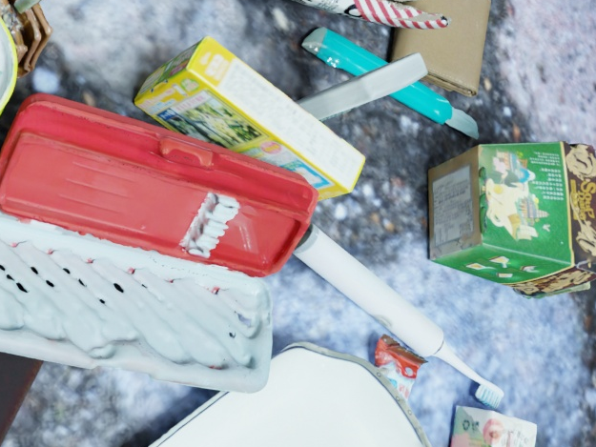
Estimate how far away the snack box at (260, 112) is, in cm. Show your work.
Edges: (163, 64), (336, 196)
Physical span ≈ 14.7 cm
Span in pixels = √((336 - 163)² + (196 - 64)²) = 218 px
Focal length ≈ 880 px
Distance = focal length × physical span / span in pixels = 880 × 14.7 / 218 = 59.3 cm
